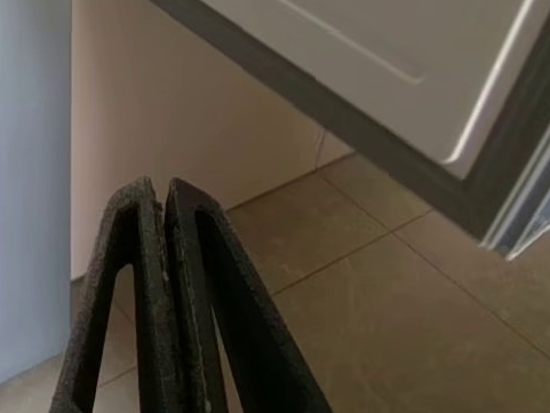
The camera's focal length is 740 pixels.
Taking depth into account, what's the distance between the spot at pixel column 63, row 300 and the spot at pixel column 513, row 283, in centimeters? Looks like 91.1 centimeters.
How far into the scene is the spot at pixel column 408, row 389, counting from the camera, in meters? Its depth is about 1.358 meters.
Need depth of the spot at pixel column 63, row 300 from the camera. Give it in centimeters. The camera is 111.2 centimeters from the spot at pixel column 63, row 300.
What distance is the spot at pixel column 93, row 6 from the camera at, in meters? 0.942 meters from the camera.
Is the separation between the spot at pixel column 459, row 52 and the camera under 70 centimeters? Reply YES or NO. YES
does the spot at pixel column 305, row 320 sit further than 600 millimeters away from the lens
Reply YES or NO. YES
